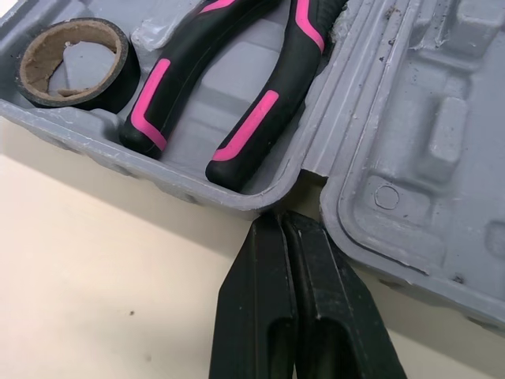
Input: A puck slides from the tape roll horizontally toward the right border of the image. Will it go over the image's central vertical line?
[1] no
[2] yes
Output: [2]
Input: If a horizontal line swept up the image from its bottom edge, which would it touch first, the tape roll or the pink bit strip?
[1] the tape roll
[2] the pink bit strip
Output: [2]
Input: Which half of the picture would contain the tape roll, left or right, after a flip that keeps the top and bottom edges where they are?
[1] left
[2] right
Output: [2]
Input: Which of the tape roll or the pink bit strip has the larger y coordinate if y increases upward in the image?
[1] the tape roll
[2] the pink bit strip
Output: [1]
